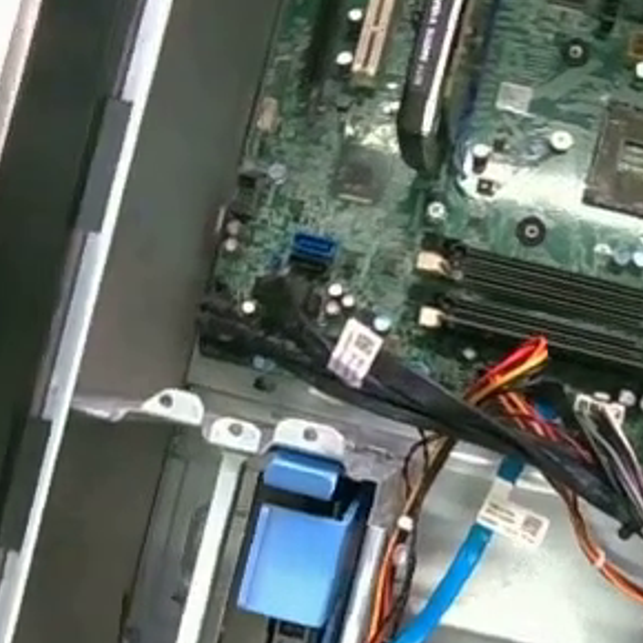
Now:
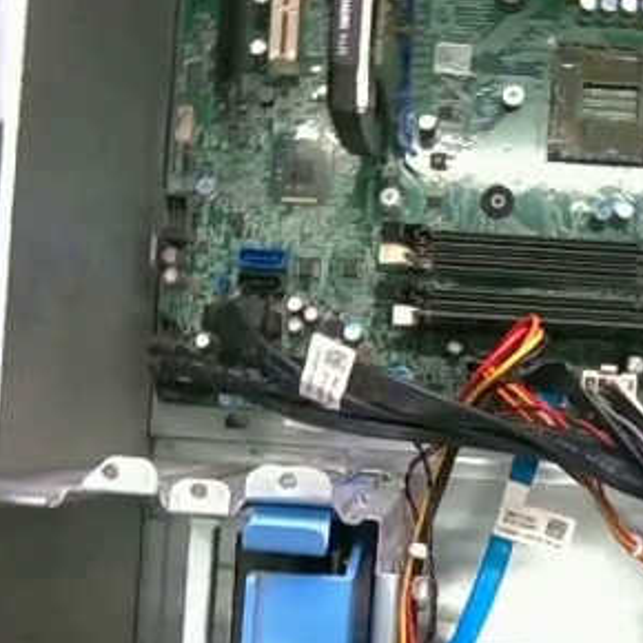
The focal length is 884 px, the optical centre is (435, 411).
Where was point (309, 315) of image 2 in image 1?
[346, 302]
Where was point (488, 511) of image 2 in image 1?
[473, 503]
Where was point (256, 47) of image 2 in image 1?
[342, 58]
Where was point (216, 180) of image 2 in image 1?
[286, 168]
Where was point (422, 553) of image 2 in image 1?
[408, 526]
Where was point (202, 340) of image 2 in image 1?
[249, 306]
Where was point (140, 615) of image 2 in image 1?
[148, 540]
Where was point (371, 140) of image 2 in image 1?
[428, 159]
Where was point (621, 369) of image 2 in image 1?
[613, 399]
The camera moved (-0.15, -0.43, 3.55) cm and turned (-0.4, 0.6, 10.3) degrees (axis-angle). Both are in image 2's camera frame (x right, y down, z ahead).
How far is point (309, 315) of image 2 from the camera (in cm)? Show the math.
Same point in image 1: (346, 302)
Lens distortion: small
Corrected for the turn = (346, 302) rotated by (0.4, -0.6, -10.3) degrees = (318, 314)
Shift in x = 318 - 309 = 9 px, too small to triangulate
Depth ≈ 30.7 cm
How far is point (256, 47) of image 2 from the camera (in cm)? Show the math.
Same point in image 1: (342, 58)
Lens distortion: small
Corrected for the turn = (342, 58) rotated by (0.4, -0.6, -10.3) degrees = (270, 74)
Shift in y = 74 - 47 = 27 px
Pixels from centre = 74 - 411 = -337 px
Depth = (focal length × move down - pixels from centre × move ahead) / shift = (884 × (-0.43) - (-337) × 3.55) / 27 = (-380.12 - (-1196.35)) / 27 = 816.23 / 27 = 30.2 cm
